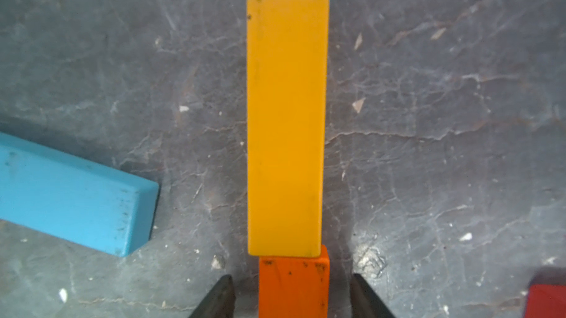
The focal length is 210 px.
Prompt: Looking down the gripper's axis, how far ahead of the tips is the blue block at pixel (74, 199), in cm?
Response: 0.8cm

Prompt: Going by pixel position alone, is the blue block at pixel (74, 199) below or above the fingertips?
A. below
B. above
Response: B.

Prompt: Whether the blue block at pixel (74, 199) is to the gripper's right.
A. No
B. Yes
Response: A.

